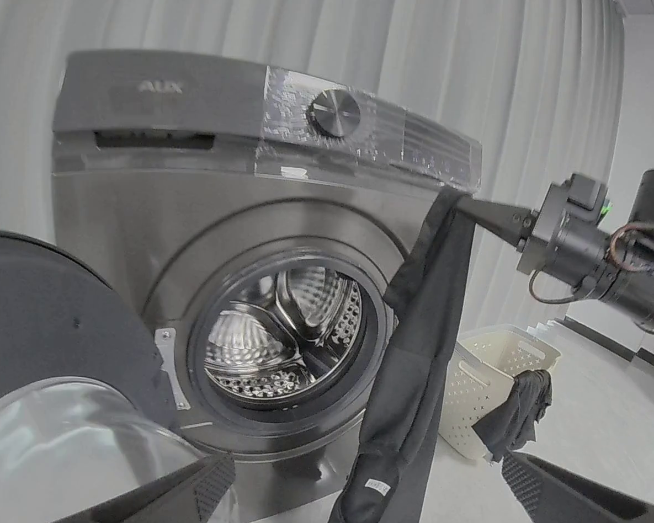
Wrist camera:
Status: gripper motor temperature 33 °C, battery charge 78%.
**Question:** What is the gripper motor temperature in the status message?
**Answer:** The gripper motor temperature is 33 °C.

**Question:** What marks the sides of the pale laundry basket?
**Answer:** Small punched holes

**Question:** Work out how far the garment at pixel 408,375 is from the camera's viewpoint.
**Answer:** 10.9 inches or so.

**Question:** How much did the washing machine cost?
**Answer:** I can't tell what the washing machine cost from the photo.

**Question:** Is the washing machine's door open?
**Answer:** Yes, the washing machine's door is open.

